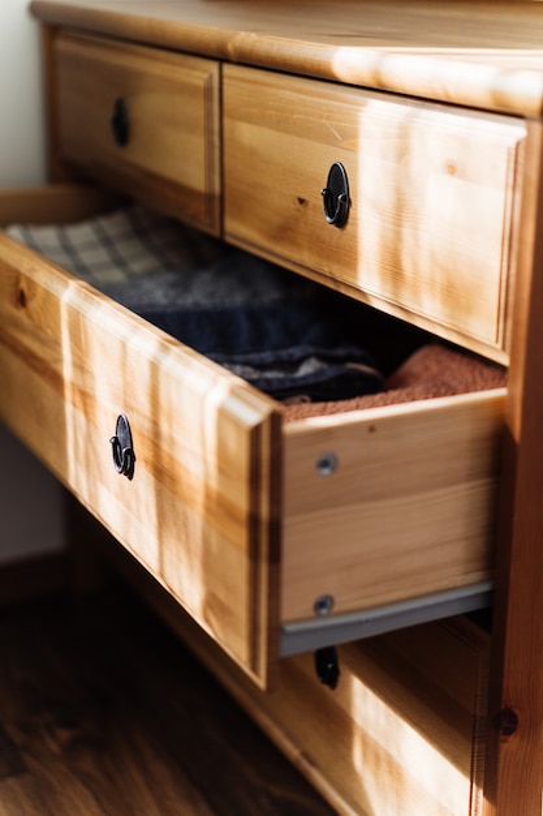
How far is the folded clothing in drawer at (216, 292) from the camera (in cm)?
121.3
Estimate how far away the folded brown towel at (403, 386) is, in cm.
95.6
